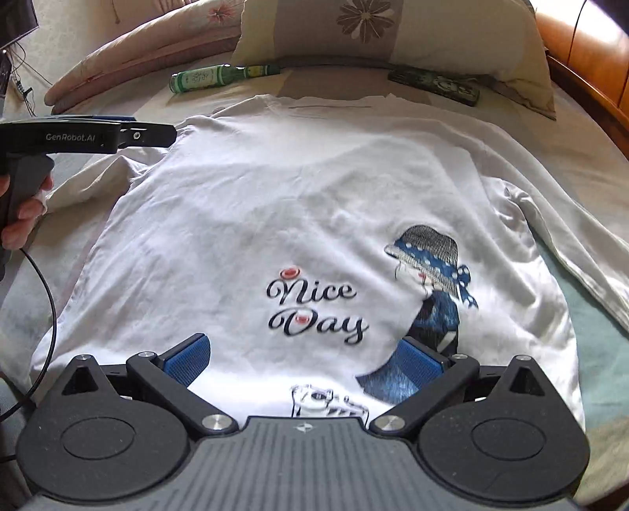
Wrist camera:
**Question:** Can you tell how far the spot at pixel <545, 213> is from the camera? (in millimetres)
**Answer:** 202

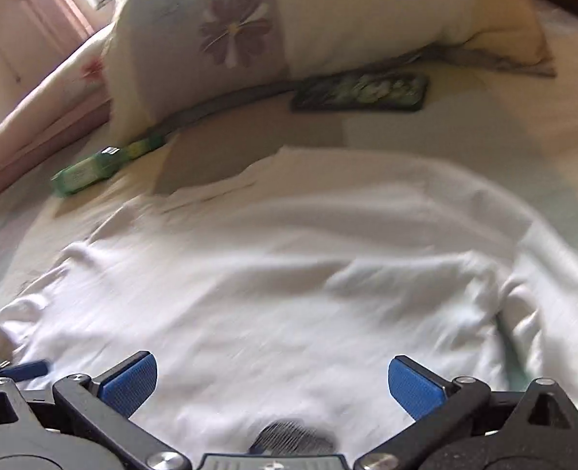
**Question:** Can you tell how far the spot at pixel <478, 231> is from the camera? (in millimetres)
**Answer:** 196

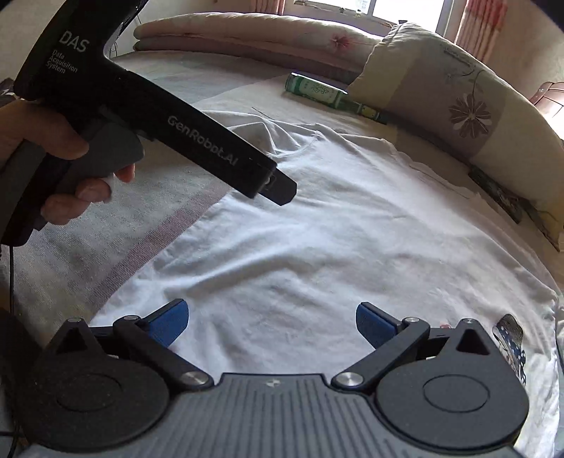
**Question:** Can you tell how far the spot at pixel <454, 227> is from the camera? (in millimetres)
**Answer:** 275

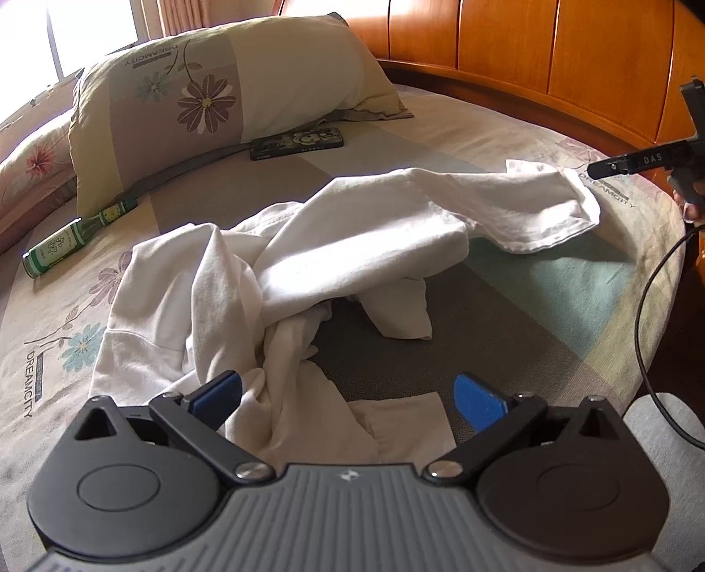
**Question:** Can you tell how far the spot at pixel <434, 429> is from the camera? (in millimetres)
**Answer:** 195

